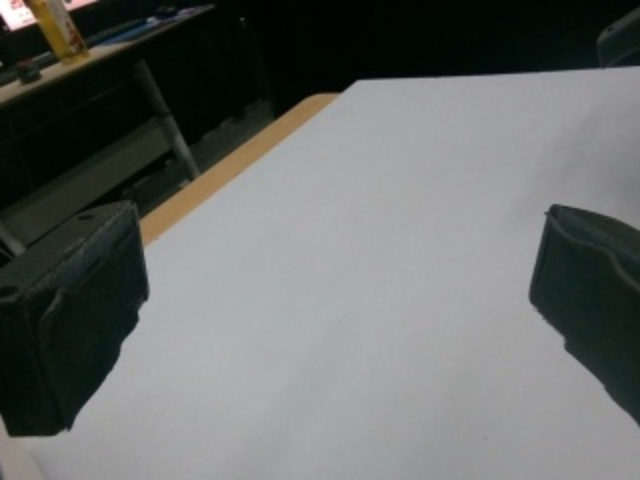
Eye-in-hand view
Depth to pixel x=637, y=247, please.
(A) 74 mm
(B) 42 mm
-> A
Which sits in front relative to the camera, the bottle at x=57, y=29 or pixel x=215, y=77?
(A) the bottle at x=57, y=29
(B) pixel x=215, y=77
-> A
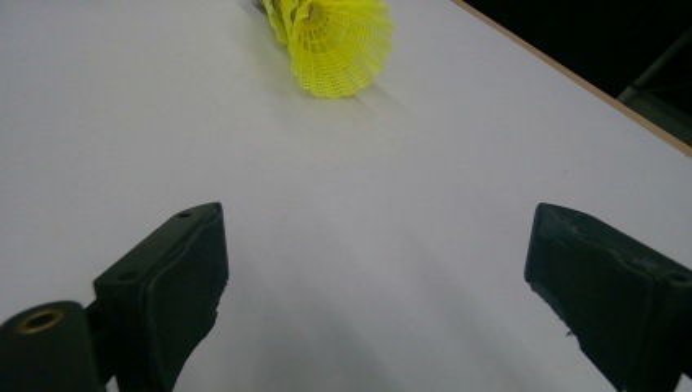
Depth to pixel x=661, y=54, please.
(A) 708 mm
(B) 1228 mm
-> B
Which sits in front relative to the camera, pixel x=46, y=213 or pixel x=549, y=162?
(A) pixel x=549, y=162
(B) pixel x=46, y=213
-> B
